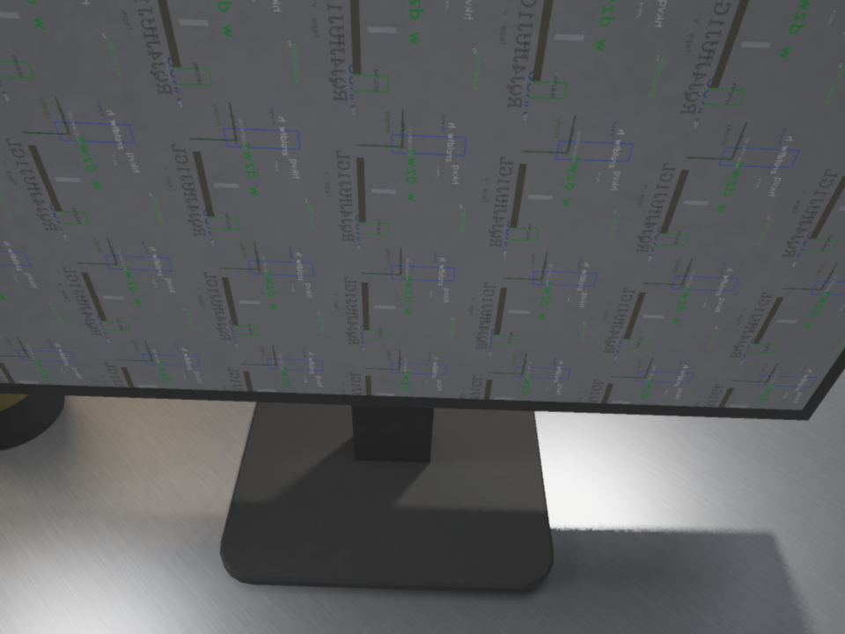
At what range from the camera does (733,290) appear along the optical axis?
1.144 feet

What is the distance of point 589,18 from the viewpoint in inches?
10.04

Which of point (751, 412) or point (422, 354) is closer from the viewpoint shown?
point (422, 354)

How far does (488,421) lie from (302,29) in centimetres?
33.2

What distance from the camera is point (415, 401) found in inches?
16.42

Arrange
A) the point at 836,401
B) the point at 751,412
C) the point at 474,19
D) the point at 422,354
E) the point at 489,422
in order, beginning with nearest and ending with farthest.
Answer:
the point at 474,19, the point at 422,354, the point at 751,412, the point at 489,422, the point at 836,401

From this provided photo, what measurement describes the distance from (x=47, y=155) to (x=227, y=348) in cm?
13.8

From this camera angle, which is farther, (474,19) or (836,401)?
(836,401)

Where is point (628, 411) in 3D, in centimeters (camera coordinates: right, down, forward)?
(13.2, 6.1, 42.1)

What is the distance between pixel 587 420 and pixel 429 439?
0.468 ft

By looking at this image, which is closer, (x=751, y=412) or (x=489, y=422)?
(x=751, y=412)

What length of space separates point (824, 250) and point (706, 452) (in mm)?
225

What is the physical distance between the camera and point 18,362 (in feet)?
1.303

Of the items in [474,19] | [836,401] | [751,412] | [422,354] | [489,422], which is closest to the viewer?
[474,19]

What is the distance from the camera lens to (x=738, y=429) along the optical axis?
52.4 cm

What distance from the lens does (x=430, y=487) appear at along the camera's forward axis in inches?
18.31

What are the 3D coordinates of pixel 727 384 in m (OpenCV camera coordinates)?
(0.186, 0.041, 0.400)

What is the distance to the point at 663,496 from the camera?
18.80 inches

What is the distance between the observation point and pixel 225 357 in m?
0.391

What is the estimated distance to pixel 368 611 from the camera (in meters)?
0.411

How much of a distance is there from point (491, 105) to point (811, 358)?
0.823ft

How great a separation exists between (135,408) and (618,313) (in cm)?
37.8

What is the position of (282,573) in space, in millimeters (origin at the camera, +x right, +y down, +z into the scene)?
(-88, 163, 416)
